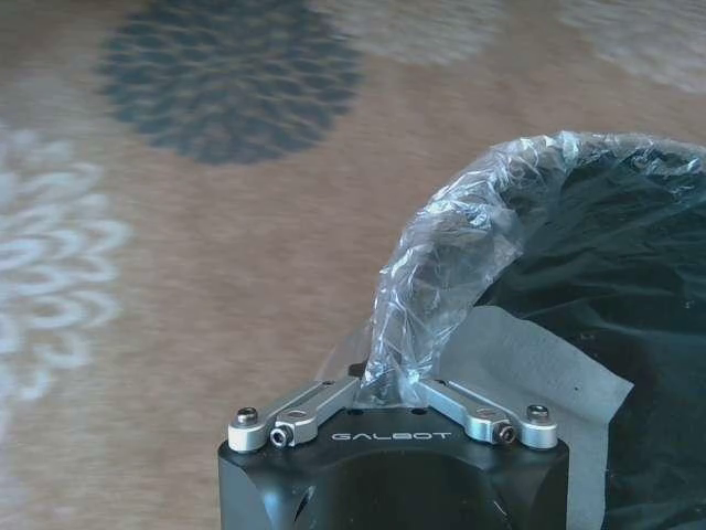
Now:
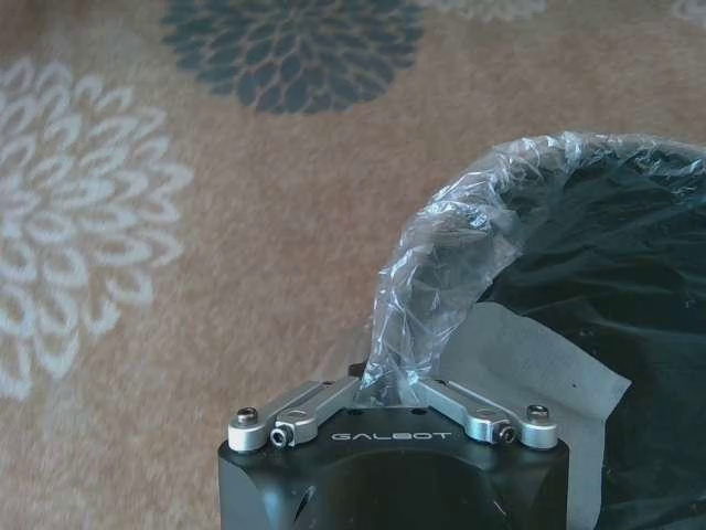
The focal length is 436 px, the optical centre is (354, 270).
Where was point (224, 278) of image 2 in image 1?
[160, 338]
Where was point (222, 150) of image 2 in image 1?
[159, 205]
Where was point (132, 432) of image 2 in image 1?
[63, 502]
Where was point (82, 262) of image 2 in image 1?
[13, 327]
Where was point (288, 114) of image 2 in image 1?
[226, 165]
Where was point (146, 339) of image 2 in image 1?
[79, 404]
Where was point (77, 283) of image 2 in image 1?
[8, 349]
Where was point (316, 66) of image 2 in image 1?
[253, 115]
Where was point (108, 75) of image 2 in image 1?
[43, 129]
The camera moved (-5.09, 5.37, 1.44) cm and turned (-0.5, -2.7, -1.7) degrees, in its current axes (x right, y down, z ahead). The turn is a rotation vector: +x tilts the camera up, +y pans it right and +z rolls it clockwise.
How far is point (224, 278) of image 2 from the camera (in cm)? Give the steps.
In image 1: (160, 338)
Lens distortion: small
With the camera's turn undone = (160, 338) rotated by (0.5, 2.7, 1.7) degrees = (183, 327)
Parallax in y = 327 - 278 = 49 px
Pixels from centre = 327 - 270 = 57 px
Depth = (focal length * move down - pixels from centre * move ahead) / parallax = (436 * 5.37 - 57 * 1.44) / 49 = (2341.32 - 82.08) / 49 = 2259.24 / 49 = 46.1 cm
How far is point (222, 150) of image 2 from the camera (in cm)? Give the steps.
In image 1: (159, 205)
Lens distortion: small
With the camera's turn undone = (159, 205) rotated by (0.5, 2.7, 1.7) degrees = (185, 197)
Parallax in y = 197 - 150 = 47 px
Pixels from centre = 197 - 270 = -73 px
Depth = (focal length * move down - pixels from centre * move ahead) / parallax = (436 * 5.37 - (-73) * 1.44) / 47 = (2341.32 - (-105.12)) / 47 = 2446.44 / 47 = 52.1 cm
